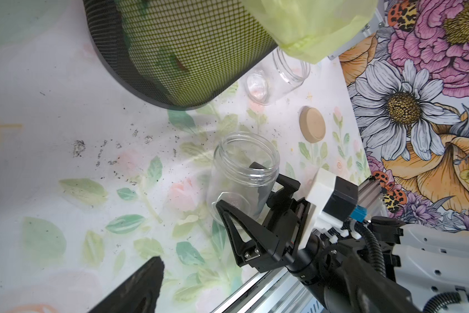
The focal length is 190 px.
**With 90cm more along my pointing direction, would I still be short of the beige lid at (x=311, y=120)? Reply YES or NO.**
NO.

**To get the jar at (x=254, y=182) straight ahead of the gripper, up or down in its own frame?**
Down.

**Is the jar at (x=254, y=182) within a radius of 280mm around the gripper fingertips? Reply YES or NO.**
YES.

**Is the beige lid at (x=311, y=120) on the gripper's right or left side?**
Right.

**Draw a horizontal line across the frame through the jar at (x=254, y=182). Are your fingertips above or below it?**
Below.

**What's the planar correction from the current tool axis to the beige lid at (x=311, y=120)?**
Right by 13.5cm; down by 3.5cm.

